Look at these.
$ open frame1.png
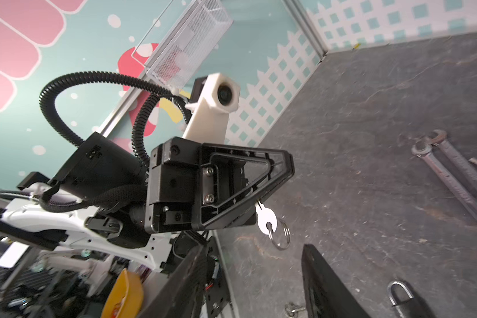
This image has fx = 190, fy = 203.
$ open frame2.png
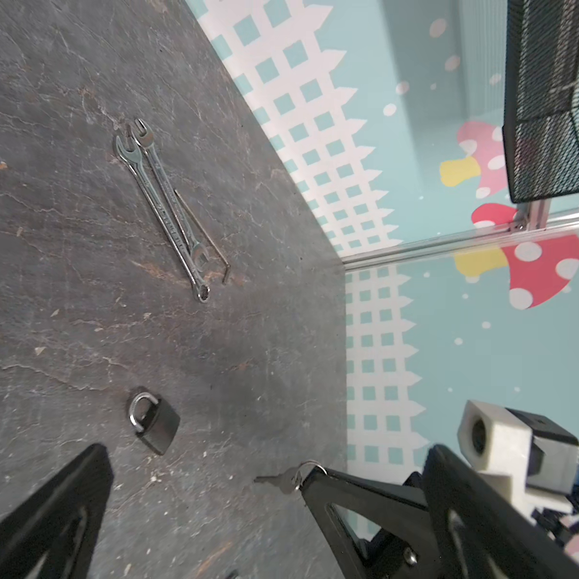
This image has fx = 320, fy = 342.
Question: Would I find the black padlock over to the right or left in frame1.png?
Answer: Right

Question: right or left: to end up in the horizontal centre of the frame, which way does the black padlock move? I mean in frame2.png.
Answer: Right

